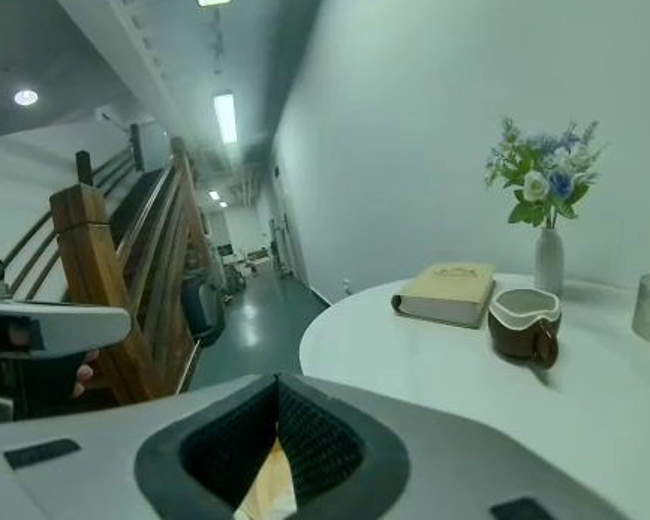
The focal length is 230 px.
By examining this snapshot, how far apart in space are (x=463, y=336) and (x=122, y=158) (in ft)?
16.424

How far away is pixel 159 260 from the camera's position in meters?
1.288

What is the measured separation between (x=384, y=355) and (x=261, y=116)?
11.069 ft

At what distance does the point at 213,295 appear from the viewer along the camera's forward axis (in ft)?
7.038

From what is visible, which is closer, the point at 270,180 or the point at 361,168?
the point at 361,168

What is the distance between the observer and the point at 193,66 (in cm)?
145.2

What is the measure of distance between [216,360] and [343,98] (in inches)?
81.41

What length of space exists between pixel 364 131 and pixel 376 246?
587 mm

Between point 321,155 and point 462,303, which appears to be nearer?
point 462,303

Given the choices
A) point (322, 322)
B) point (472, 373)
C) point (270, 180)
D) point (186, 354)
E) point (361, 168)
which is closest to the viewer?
point (472, 373)

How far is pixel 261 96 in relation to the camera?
234.1 centimetres

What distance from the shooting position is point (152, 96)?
1.376 meters

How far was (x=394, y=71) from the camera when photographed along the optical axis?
0.723 meters

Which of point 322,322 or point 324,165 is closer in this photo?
point 322,322

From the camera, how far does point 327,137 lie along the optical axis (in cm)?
143.7

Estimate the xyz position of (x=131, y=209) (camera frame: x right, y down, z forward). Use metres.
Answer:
(-2.969, -0.839, 2.684)

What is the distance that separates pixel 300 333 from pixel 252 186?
3371 millimetres

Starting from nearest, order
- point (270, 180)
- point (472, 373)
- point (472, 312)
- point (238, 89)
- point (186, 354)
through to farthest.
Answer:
1. point (472, 373)
2. point (472, 312)
3. point (186, 354)
4. point (238, 89)
5. point (270, 180)

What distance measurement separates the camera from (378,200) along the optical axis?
1.110m

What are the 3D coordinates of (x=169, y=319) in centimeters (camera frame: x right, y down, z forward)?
(-107.4, 42.7, 132.0)

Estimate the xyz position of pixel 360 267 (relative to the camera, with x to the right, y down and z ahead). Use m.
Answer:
(0.228, 0.048, 1.484)

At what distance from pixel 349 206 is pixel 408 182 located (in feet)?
1.837

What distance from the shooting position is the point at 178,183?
2137 mm
